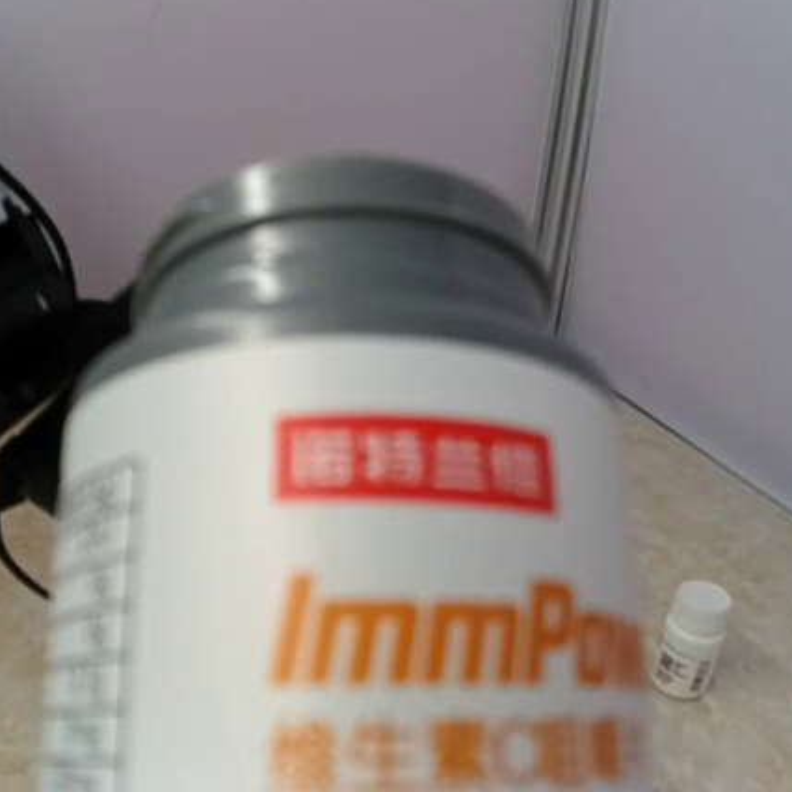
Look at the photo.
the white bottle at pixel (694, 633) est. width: 3.1 cm.
